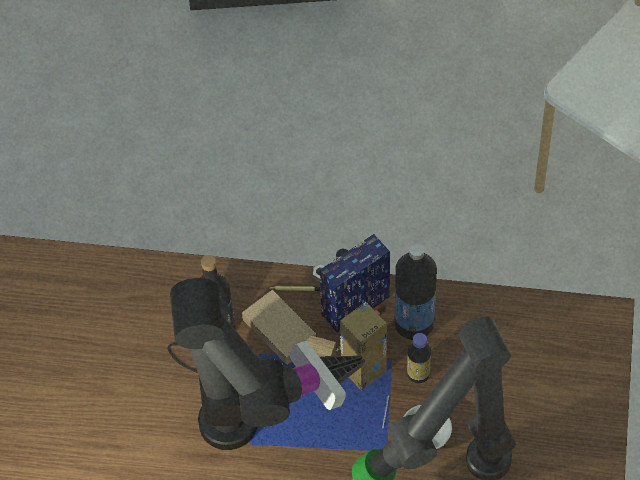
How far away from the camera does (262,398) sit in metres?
3.797

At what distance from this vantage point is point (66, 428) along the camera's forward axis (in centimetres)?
417.8

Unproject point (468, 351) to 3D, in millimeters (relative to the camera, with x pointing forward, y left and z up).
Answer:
(3630, -279, -209)

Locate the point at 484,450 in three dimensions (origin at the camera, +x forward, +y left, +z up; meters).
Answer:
(3.964, -0.337, -0.431)

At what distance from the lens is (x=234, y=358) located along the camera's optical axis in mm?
3769

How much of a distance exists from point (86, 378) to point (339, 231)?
125.3 centimetres

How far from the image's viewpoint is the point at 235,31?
567.9cm

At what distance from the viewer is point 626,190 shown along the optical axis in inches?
210.88

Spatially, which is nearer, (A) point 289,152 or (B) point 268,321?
(B) point 268,321

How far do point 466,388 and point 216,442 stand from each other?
68.9cm

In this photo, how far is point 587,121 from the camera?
4924 mm

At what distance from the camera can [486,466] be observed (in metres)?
4.069

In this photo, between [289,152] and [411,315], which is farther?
[289,152]

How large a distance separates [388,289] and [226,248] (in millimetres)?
1080

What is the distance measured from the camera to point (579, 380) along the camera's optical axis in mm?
4208

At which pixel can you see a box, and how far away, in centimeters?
(277, 325), 425.6 centimeters

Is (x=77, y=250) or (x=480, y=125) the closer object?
(x=77, y=250)

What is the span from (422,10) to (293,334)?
68.67 inches
